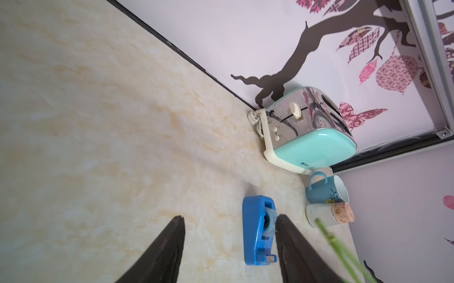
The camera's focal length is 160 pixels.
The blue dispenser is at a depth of 31.2 cm.
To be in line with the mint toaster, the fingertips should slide 18.7 cm to the right.
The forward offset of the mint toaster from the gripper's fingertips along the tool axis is 30.0 cm.
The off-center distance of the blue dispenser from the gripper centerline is 5.7 cm to the right.
